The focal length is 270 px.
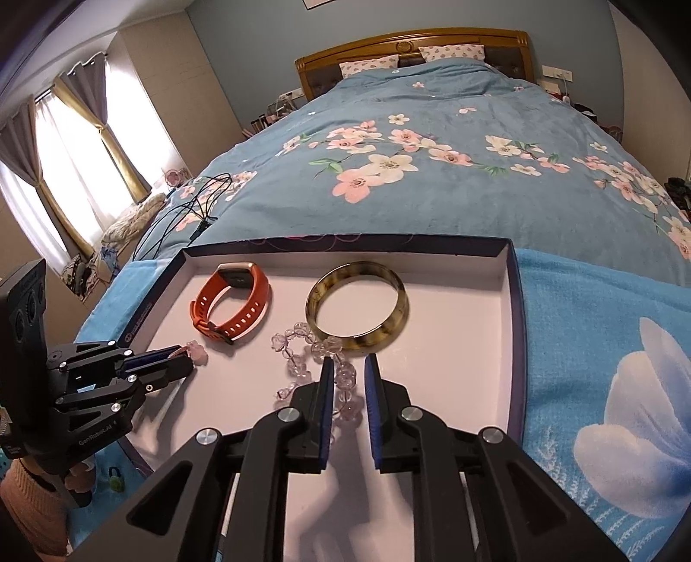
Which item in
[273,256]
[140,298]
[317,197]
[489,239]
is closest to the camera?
[489,239]

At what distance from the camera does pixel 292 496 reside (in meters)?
0.102

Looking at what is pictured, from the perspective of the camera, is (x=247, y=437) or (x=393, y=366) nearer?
(x=247, y=437)

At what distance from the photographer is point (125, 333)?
187mm

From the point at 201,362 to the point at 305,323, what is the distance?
0.089 meters

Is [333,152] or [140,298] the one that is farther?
[333,152]

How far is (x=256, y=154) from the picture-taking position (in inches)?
34.09

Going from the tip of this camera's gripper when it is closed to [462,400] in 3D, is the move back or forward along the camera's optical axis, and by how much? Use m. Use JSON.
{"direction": "back", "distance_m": 0.019}

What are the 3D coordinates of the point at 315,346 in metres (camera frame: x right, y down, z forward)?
(-0.018, 0.026, 0.147)

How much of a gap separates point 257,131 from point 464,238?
95.25 inches

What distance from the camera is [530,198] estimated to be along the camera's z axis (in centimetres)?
29.0

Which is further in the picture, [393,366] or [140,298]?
[140,298]

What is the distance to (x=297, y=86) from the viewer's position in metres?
1.743

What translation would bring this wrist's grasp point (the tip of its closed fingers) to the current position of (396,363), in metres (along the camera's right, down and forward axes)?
(0.024, -0.003, 0.004)

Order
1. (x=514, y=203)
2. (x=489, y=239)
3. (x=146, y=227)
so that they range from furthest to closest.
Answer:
(x=146, y=227)
(x=514, y=203)
(x=489, y=239)

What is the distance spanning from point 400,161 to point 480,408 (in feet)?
1.354

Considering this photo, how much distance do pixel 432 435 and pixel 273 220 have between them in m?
0.400

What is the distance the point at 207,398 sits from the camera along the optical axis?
15.2 centimetres

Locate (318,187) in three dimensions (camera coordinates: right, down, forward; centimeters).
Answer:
(-4.5, -17.8, 39.5)

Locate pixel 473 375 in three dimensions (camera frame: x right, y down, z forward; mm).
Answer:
(62, 37, 116)

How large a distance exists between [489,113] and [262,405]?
3.195 ft

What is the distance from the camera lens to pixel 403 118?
0.613 metres

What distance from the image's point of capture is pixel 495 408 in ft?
0.335

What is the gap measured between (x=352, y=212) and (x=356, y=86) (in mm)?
1508

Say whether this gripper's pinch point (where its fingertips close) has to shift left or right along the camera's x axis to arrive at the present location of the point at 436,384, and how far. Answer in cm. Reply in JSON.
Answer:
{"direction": "right", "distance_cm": 4.3}

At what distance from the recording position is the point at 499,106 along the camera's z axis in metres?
0.638

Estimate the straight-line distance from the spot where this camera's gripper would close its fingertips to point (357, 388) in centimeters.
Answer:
1.0
